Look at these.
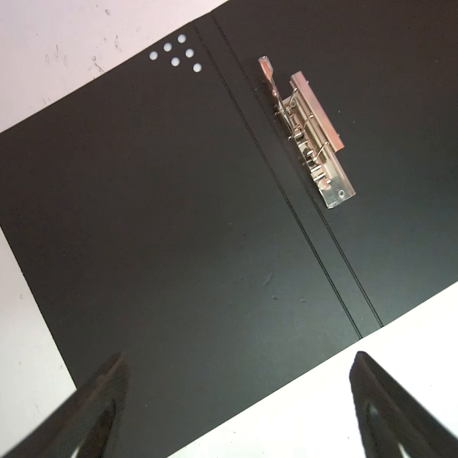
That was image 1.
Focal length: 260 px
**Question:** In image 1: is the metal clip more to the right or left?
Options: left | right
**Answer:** right

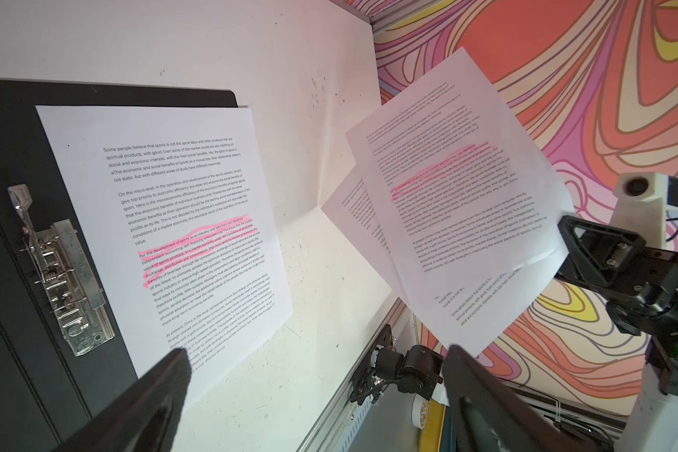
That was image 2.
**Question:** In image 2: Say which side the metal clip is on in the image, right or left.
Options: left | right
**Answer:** left

